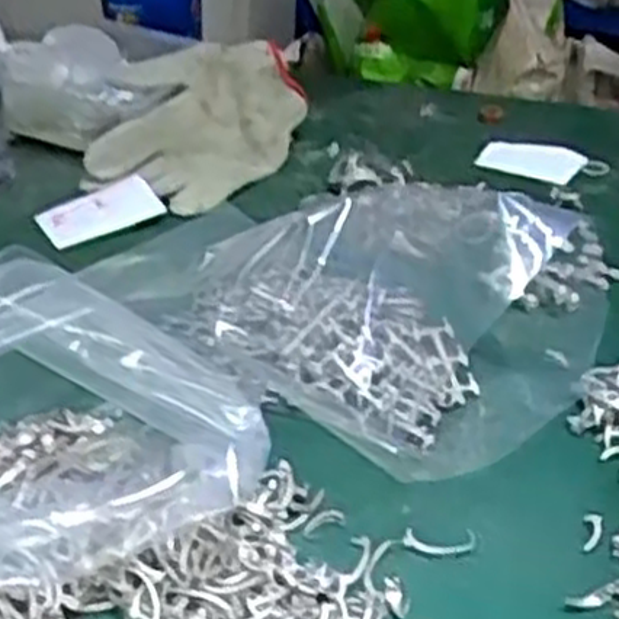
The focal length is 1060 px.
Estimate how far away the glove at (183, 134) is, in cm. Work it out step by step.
Edge pixels: (83, 153), (288, 153)
True size ≈ 15.0 cm
Size in the image = 288 - 83 = 205 px
Distance = focal length * true size / size in the image = 1060 * 15.0 / 205 = 77.6 cm
